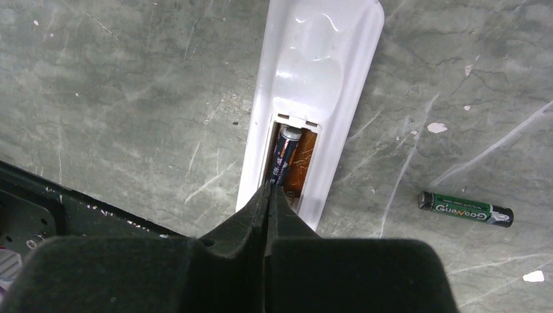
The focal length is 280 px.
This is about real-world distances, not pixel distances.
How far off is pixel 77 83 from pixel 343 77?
166mm

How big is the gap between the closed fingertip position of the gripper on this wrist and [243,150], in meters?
0.03

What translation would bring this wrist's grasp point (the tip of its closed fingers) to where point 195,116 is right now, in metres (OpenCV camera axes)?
(-0.045, -0.042, 0.018)

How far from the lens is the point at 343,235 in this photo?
0.18 metres

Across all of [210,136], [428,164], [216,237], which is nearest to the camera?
[216,237]

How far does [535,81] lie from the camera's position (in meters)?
0.12

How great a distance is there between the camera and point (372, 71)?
0.443 feet

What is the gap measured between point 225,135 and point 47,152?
0.484 ft

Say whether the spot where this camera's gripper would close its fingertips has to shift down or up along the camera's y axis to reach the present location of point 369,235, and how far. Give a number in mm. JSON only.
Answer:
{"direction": "down", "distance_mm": 29}

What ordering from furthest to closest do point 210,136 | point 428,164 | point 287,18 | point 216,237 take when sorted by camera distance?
point 210,136
point 428,164
point 287,18
point 216,237

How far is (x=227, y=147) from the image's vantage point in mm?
170

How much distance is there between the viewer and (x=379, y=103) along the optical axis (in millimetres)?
140

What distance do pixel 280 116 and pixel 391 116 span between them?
2.20 inches

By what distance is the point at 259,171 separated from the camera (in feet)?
0.48

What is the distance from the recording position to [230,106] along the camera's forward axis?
0.523 ft

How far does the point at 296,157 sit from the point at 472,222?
0.340ft

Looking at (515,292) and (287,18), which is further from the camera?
(515,292)

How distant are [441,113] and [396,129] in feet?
0.07

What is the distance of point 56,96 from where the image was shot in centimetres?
18.6

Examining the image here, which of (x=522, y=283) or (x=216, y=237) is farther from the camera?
(x=522, y=283)

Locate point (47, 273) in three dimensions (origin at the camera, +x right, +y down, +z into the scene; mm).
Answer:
(-26, 13, 31)

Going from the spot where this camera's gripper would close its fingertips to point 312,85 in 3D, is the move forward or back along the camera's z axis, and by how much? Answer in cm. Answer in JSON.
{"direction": "back", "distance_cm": 2.8}

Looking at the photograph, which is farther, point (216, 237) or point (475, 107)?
point (475, 107)

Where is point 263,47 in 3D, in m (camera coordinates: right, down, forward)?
(-0.008, -0.047, 0.125)

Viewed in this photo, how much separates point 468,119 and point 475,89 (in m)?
0.01

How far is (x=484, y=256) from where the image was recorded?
159 millimetres

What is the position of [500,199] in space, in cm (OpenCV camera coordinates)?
(11.3, 2.3, 14.4)
